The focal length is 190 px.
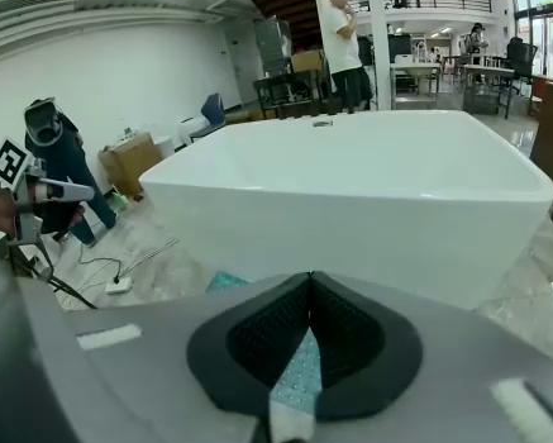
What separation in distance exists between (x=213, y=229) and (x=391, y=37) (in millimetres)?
3670

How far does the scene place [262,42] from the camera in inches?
106.29

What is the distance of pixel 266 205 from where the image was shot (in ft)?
1.65

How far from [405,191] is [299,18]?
495.6 centimetres

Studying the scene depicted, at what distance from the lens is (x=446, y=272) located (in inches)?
15.66

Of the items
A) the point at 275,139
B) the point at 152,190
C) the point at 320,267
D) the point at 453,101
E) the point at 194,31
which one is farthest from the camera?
the point at 194,31

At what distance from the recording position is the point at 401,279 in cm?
48.3

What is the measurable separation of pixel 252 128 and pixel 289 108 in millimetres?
2549

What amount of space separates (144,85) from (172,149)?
1.37 metres

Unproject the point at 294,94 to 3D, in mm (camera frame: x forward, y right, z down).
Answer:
(2930, 252, -2241)

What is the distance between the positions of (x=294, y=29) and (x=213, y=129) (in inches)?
141.29

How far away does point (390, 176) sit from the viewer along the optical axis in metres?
0.88

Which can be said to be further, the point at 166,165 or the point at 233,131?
the point at 233,131

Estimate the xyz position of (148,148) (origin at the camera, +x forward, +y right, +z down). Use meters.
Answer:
(2.371, -1.808, -0.915)

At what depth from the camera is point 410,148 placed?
0.74 metres

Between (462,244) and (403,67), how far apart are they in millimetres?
2960

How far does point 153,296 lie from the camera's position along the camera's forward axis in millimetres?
1048

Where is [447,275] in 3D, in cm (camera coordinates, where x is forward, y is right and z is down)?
(40.2, 44.7, 17.1)

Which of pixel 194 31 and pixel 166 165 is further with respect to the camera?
pixel 194 31

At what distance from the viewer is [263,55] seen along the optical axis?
112.68 inches

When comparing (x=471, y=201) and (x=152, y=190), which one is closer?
(x=471, y=201)

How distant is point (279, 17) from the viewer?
2.80 meters

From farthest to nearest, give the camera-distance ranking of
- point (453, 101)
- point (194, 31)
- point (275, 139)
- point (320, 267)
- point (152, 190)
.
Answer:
point (194, 31) → point (453, 101) → point (275, 139) → point (152, 190) → point (320, 267)
